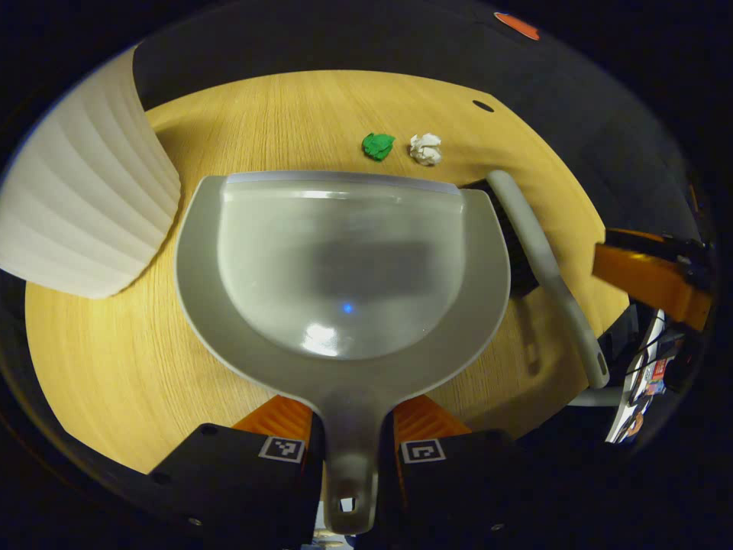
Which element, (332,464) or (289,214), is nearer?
(332,464)

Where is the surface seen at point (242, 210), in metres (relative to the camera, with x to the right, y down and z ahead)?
(-0.085, -0.052, 0.148)

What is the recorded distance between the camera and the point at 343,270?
0.154 m

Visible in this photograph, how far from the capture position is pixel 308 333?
14.0 cm

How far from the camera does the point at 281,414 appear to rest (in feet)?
0.280

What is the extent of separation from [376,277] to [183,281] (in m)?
0.117

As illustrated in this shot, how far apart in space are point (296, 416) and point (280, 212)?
0.452 feet

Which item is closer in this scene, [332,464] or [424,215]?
[332,464]

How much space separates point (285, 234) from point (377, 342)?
0.098m

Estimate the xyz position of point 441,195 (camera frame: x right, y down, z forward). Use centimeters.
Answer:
(5.6, -6.6, 16.5)

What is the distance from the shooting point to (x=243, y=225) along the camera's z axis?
148 millimetres

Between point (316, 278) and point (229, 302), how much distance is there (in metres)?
0.058

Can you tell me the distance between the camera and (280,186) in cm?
14.9

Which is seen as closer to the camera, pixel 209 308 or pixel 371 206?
pixel 209 308

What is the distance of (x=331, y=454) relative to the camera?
2.96 inches

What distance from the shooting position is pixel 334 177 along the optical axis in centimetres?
15.2

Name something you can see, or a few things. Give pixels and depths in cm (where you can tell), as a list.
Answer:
- green paper ball [378,145]
- broom [544,267]
- grey dustpan [342,267]: 15.4 cm
- white ribbed bin [82,206]
- wooden desktop [113,367]

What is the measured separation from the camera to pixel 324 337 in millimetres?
140
